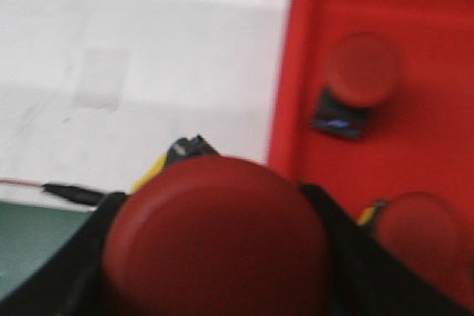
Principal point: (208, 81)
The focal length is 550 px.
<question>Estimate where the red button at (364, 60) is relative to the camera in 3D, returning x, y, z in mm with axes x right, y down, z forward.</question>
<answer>(76, -10, 268)</answer>
